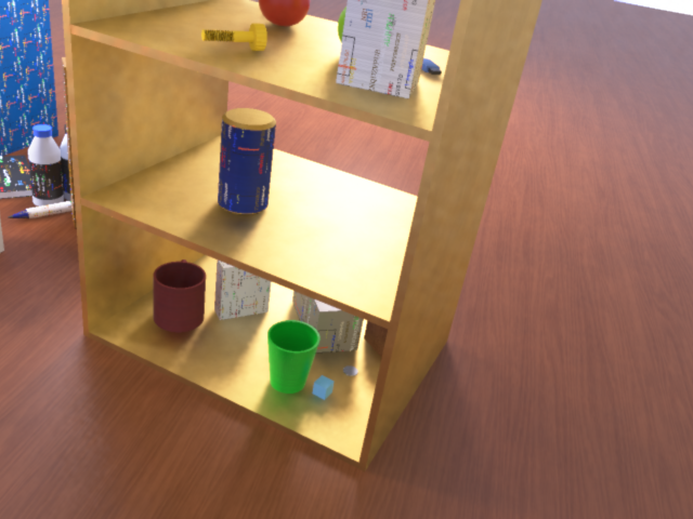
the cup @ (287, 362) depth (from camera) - 87.0 centimeters
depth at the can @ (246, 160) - 82.5 centimeters
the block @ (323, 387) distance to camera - 89.9 centimeters
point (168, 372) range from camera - 91.3 centimeters
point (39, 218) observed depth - 121.4 centimeters
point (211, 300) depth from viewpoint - 106.2 centimeters
